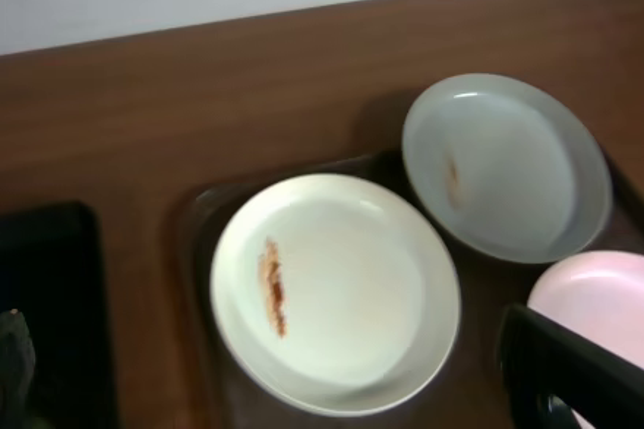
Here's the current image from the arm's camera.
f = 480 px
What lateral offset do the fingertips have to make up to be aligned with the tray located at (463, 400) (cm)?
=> right 14.1 centimeters
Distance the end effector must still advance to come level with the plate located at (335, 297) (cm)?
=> roughly 21.9 centimeters
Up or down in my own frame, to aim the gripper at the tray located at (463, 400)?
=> down
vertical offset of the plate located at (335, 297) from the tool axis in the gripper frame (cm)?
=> down 18.5 centimeters
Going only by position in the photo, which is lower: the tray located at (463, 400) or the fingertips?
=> the tray located at (463, 400)
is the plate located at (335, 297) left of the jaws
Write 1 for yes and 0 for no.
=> 0
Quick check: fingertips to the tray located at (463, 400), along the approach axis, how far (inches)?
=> roughly 6.3 inches
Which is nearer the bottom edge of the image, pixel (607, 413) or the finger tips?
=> pixel (607, 413)
